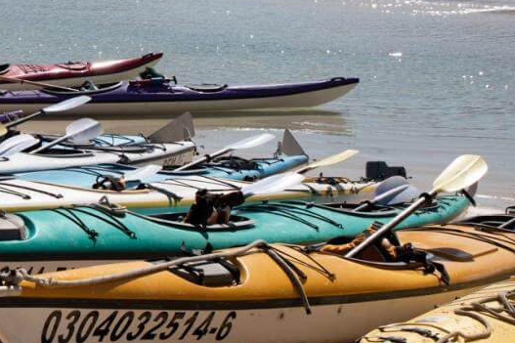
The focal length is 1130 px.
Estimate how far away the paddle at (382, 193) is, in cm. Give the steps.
Opposite edges: (358, 205), (417, 195)
Physical size ≈ 36.0 cm
Size in pixels = √((417 − 358)² + (205 − 195)²) = 60 px
Depth = focal length × physical size ÷ size in pixels = 1130 × 36.0 ÷ 60 = 678.0 cm
